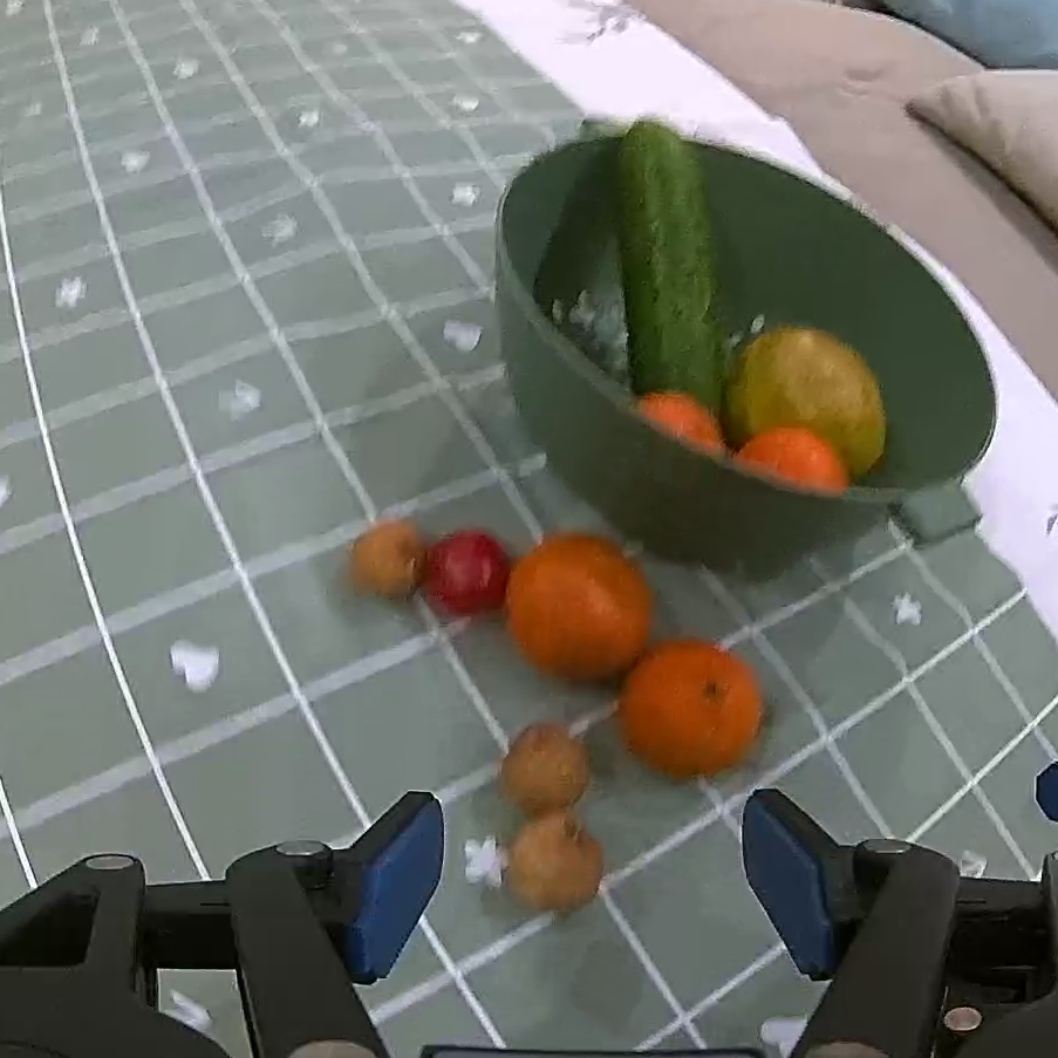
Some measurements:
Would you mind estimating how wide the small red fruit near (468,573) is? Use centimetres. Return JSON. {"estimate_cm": 2.6}
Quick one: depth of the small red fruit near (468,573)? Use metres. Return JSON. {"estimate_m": 0.267}
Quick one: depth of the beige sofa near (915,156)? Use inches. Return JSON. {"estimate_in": 22.8}
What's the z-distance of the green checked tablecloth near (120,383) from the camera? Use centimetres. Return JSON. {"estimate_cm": 28.9}
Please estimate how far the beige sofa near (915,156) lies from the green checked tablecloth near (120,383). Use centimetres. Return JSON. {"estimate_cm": 58.0}
